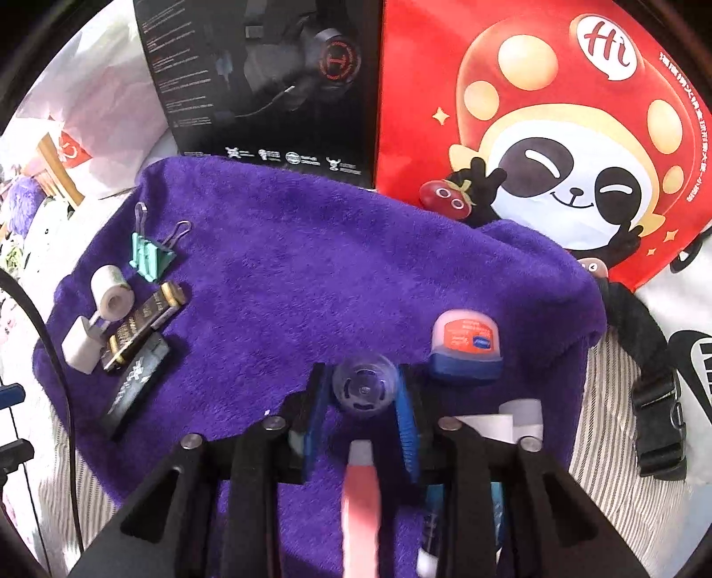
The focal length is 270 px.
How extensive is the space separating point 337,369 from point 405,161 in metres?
0.12

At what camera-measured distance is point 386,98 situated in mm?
115

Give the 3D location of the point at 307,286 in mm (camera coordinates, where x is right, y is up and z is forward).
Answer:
(-30, 8, 150)

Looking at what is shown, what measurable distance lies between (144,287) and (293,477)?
171 mm

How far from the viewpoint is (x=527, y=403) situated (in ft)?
0.34

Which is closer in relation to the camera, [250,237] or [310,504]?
[310,504]

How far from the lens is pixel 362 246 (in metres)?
0.15

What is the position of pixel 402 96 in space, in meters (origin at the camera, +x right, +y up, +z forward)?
(0.021, 0.106, 0.111)

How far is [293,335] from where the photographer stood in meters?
0.14

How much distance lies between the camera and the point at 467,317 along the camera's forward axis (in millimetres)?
123

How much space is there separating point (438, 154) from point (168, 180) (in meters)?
0.21

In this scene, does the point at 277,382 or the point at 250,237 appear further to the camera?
the point at 250,237

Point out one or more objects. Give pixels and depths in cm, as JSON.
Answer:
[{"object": "red panda bag", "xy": [548, 120], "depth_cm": 8.4}]

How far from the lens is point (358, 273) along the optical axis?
152 mm

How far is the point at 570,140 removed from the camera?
8.5 centimetres

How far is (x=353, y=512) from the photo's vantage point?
0.09 meters

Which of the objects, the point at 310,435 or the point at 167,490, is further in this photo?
the point at 310,435

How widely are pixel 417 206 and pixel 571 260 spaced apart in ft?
0.32
